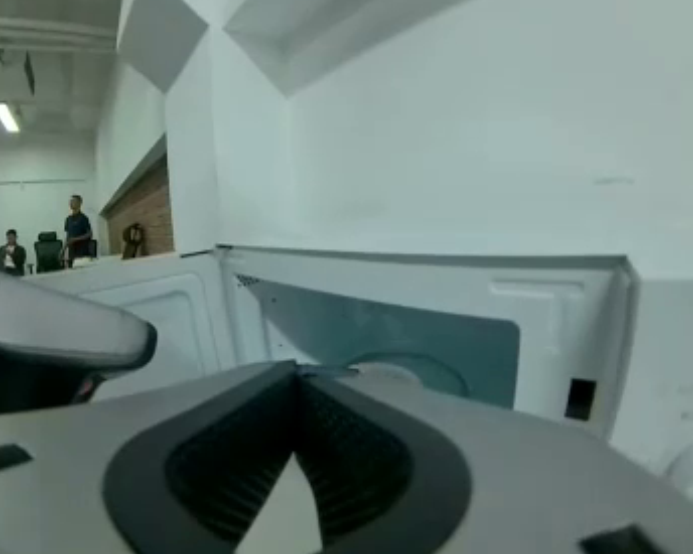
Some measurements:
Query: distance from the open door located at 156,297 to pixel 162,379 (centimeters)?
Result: 9.3 centimeters
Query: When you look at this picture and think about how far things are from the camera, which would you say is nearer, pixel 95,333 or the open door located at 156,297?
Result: pixel 95,333
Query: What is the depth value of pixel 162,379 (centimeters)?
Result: 28.9 centimeters
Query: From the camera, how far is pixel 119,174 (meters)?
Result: 1.762 meters
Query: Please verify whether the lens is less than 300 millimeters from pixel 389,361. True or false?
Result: false
